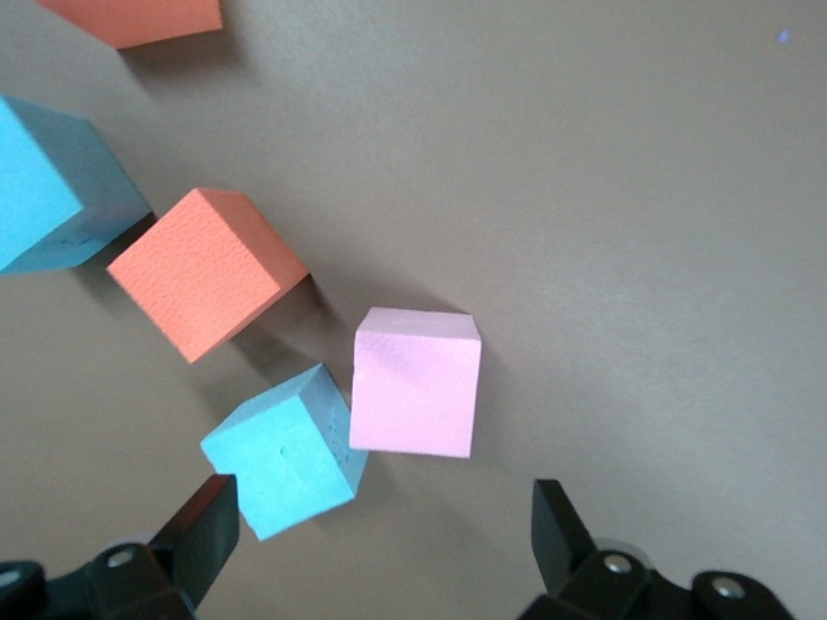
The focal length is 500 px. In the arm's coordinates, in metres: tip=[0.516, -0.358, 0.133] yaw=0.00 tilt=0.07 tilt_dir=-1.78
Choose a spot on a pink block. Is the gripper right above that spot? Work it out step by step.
Pink block: at (418, 382)
Where the gripper would land: (398, 418)
Gap right in the picture ≈ 0.010 m
Gap up in the picture ≈ 0.018 m
Picture right, in the arm's axes = (cos(yaw), sin(yaw)) = (cos(0.00), sin(0.00)) = (1.000, 0.000)
Picture up, in the arm's axes = (-sin(yaw), cos(yaw)) = (0.000, 1.000)
Move = gap right · picture right + gap up · picture up = 0.010 · (1.000, 0.000) + 0.018 · (0.000, 1.000) = (0.010, 0.018) m
Target = tip + move = (0.516, -0.358) + (0.010, 0.018) = (0.526, -0.340) m
Length of the move = √(0.010² + 0.018²) = 0.021 m
Lined up (within 0.02 m)? 0.021 ≥ 0.02, so no
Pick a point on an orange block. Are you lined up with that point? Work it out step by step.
Orange block: at (208, 271)
Where the gripper would land: (398, 418)
Gap right in the picture ≈ -0.087 m
Gap up in the picture ≈ 0.072 m
Picture right, in the arm's axes = (cos(yaw), sin(yaw)) = (cos(0.00), sin(0.00)) = (1.000, 0.000)
Picture up, in the arm's axes = (-sin(yaw), cos(yaw)) = (0.000, 1.000)
Move = gap right · picture right + gap up · picture up = -0.087 · (1.000, 0.000) + 0.072 · (0.000, 1.000) = (-0.087, 0.072) m
Target = tip + move = (0.516, -0.358) + (-0.087, 0.072) = (0.429, -0.286) m
Length of the move = √((-0.087)² + 0.072²) = 0.113 m
Lined up (within 0.02 m)? 0.113 ≥ 0.02, so no
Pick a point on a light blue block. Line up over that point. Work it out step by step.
Light blue block: at (286, 450)
Where the gripper would land: (398, 418)
Gap right in the picture ≈ -0.058 m
Gap up in the picture ≈ -0.019 m
Picture right, in the arm's axes = (cos(yaw), sin(yaw)) = (cos(0.00), sin(0.00)) = (1.000, 0.000)
Picture up, in the arm's axes = (-sin(yaw), cos(yaw)) = (0.000, 1.000)
Move = gap right · picture right + gap up · picture up = -0.058 · (1.000, 0.000) + (-0.019) · (0.000, 1.000) = (-0.058, -0.019) m
Target = tip + move = (0.516, -0.358) + (-0.058, -0.019) = (0.458, -0.377) m
Length of the move = √((-0.058)² + (-0.019)²) = 0.061 m
Lined up before moving (within 0.02 m)? 0.061 ≥ 0.02, so no
